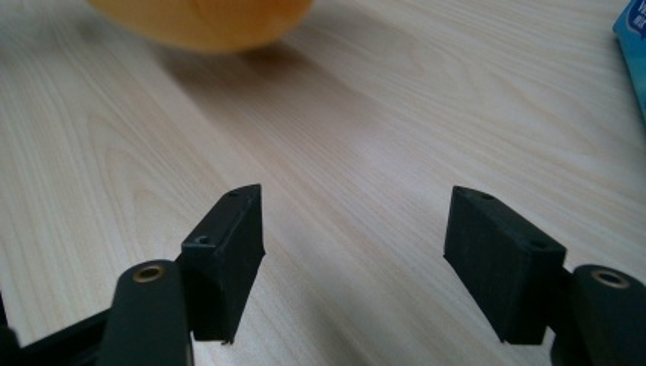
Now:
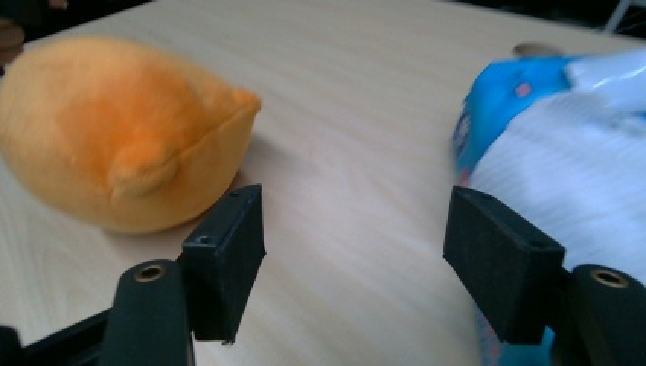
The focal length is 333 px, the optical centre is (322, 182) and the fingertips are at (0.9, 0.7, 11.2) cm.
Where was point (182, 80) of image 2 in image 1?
out of view
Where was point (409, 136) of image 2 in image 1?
[545, 28]
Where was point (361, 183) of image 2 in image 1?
[483, 82]
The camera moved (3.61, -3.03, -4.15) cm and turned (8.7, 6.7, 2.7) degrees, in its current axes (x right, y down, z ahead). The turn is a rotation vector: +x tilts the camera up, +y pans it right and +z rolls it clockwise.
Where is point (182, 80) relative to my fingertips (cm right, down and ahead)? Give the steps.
Same point in image 1: out of view, so can't triangulate
Depth by eye ≈ 17.8 cm
Right of the camera = (x - centre x) · depth / focal length = (182 - 322) · 17.8 / 333 = -7.5 cm
Down from the camera = (y - centre y) · depth / focal length = (80 - 182) · 17.8 / 333 = -5.5 cm
From the fingertips = (right, down, depth) - fingertips = (-7.5, -5.5, 17.8) - (0.9, 0.7, 11.2) = (-8.4, -6.2, 6.6) cm
Is that point where the fingertips would close? no
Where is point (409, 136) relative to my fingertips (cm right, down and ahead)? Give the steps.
Same point in image 1: (545, 28)
Lens distortion: small
Without the rotation = (545, 28) rotated by (-8.7, -6.7, -2.7) degrees = (477, 85)
Parallax in x = 477 - 409 = 68 px
Pixels from centre = 477 - 322 = 155 px
Depth = (focal length · move right - pixels from centre · move ahead) / parallax = (333 · 3.61 - 155 · (-4.15)) / 68 = (1202.13 - (-643.25)) / 68 = 1845.38 / 68 = 27.1 cm
Right of the camera = (x - centre x) · depth / focal length = (409 - 322) · 27.1 / 333 = 7.1 cm
Down from the camera = (y - centre y) · depth / focal length = (136 - 182) · 27.1 / 333 = -3.7 cm
From the fingertips = (right, down, depth) - fingertips = (7.1, -3.7, 27.1) - (0.9, 0.7, 11.2) = (6.2, -4.4, 15.9) cm
Is that point where the fingertips would close? no
